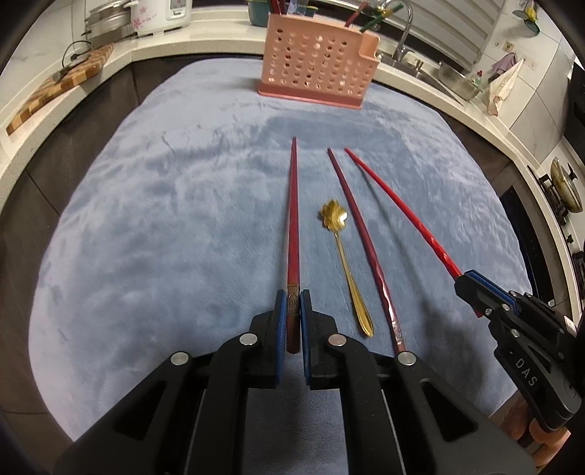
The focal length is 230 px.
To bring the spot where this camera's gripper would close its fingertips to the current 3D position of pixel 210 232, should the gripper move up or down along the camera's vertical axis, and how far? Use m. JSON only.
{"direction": "up", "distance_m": 0.039}

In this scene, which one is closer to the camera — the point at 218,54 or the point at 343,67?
the point at 343,67

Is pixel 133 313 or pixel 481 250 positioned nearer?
pixel 133 313

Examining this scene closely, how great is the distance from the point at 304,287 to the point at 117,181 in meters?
0.21

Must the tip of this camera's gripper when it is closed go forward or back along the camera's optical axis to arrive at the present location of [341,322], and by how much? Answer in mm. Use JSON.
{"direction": "forward", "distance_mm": 28}

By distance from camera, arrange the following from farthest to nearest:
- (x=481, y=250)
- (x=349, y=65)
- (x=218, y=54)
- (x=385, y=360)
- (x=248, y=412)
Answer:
(x=218, y=54) → (x=349, y=65) → (x=481, y=250) → (x=248, y=412) → (x=385, y=360)

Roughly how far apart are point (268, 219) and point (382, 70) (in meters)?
0.57

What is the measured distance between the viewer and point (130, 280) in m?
0.14

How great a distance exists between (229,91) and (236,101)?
4.4 centimetres

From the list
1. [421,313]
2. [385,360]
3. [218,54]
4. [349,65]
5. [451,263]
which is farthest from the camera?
[218,54]

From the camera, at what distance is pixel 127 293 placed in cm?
13.2

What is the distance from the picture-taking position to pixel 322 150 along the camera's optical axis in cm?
25.2

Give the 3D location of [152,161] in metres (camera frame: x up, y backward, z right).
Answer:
(0.082, -0.199, -0.152)

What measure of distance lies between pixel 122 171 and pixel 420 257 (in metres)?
0.33

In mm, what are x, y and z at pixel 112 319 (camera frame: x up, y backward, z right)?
(-62, -119, -134)

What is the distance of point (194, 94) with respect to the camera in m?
0.29

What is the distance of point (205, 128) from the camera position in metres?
0.24

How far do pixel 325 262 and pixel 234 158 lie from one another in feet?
0.46

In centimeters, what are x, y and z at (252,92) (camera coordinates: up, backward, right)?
(23.6, -31.1, -6.6)

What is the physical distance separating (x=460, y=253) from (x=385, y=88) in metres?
0.49

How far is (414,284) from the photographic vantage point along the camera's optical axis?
7.30 inches

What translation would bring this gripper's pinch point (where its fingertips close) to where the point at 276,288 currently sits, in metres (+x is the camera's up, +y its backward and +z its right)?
(-0.003, -0.032, -0.011)

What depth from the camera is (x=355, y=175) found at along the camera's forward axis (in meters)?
0.24

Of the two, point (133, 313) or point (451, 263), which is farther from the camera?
point (451, 263)

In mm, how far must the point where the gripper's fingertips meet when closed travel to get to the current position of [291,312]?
15

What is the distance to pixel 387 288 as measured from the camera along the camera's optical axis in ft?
0.57

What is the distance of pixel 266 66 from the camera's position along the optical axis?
271 millimetres
